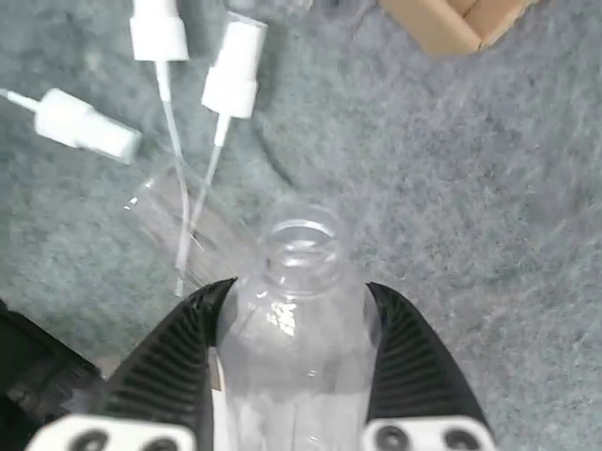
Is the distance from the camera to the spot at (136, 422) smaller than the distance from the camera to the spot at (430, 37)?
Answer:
Yes.
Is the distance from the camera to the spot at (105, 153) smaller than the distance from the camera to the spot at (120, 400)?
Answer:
No.
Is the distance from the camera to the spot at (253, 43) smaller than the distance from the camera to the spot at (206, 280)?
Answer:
Yes.
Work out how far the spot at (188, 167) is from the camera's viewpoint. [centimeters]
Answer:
22.3 centimeters.
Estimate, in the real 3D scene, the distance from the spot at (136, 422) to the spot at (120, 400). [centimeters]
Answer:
0.7 centimeters.
